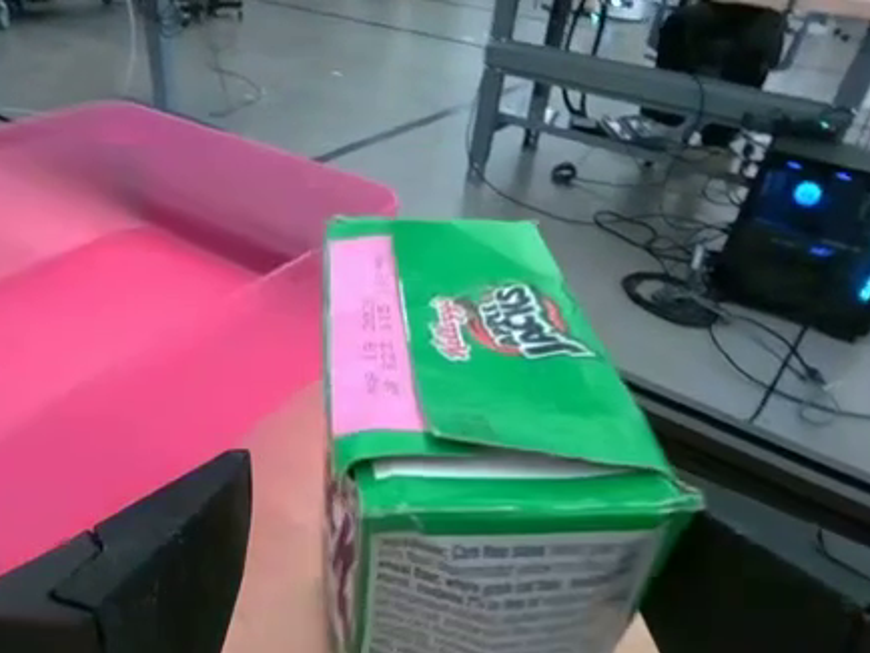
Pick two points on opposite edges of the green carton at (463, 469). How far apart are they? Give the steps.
Physical size ≈ 4.1 cm
Edge pixels: (328, 470), (667, 468)
Size in the image = √((667 - 328)² + (470 - 468)²) = 339 px
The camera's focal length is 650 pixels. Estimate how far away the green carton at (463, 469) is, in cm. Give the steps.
Depth = focal length · physical size / size in the image = 650 · 4.1 / 339 = 7.9 cm
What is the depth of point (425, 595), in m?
0.083
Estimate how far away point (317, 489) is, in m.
0.226
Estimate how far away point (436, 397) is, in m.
0.086
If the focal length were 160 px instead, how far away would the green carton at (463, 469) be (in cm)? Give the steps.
Depth = focal length · physical size / size in the image = 160 · 4.1 / 339 = 1.9 cm
